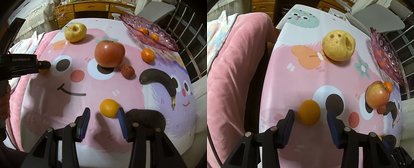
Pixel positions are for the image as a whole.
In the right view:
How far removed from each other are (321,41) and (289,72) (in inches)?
4.44

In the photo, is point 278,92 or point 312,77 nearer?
point 278,92

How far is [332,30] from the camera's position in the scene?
0.232 meters

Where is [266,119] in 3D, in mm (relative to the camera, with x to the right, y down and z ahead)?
(-62, 49, 108)

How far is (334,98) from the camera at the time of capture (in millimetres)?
155

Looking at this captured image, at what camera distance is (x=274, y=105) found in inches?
4.66

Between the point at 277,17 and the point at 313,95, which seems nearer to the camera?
the point at 313,95

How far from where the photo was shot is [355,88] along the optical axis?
181 mm

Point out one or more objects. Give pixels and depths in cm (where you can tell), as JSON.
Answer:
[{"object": "pink glass dish", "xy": [386, 59]}, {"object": "small orange", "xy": [309, 112], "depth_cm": 11.0}]

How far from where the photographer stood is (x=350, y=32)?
0.274m

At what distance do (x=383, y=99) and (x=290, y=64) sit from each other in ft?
0.662

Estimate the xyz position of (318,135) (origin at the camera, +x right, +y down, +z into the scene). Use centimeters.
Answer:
(1.3, 8.1, 12.4)

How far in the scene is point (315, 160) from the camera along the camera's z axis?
0.349ft

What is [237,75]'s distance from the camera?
0.256 meters

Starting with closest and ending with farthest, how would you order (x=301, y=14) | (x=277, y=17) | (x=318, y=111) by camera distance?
(x=318, y=111)
(x=301, y=14)
(x=277, y=17)

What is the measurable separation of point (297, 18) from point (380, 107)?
0.315m

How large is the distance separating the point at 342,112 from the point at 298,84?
0.307 ft

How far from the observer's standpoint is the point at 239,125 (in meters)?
0.250
